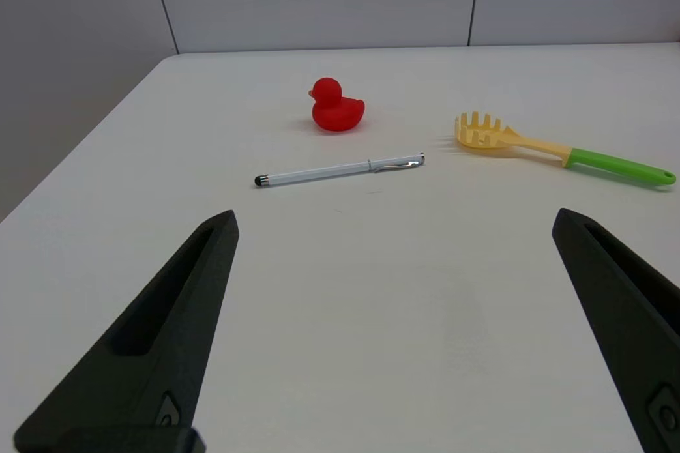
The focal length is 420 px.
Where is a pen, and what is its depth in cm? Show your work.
Pixel: (340, 171)
Endpoints: (255, 183), (424, 159)
Apparent size = sqrt((424 - 255)^2 + (183 - 159)^2) = 171 px
Real size ≈ 14.0 cm
Depth = focal length * real size / apparent size = 420 * 14.0 / 171 = 34.4 cm
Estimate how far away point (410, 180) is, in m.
0.34
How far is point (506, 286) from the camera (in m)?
0.25
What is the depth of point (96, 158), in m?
0.38
